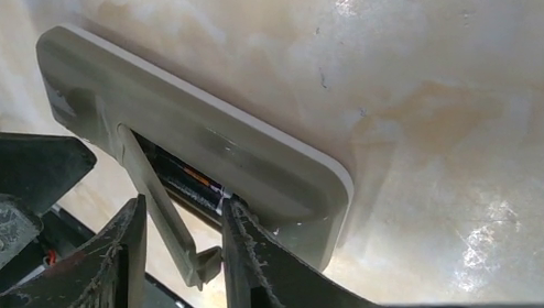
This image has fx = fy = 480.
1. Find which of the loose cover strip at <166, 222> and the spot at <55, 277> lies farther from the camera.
the loose cover strip at <166, 222>
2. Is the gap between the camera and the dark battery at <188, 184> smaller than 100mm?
no
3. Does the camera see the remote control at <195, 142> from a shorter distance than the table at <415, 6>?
no
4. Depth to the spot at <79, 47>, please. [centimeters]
about 16.9cm
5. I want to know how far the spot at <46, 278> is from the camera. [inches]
about 3.1in
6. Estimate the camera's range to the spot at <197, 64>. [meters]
about 0.154m
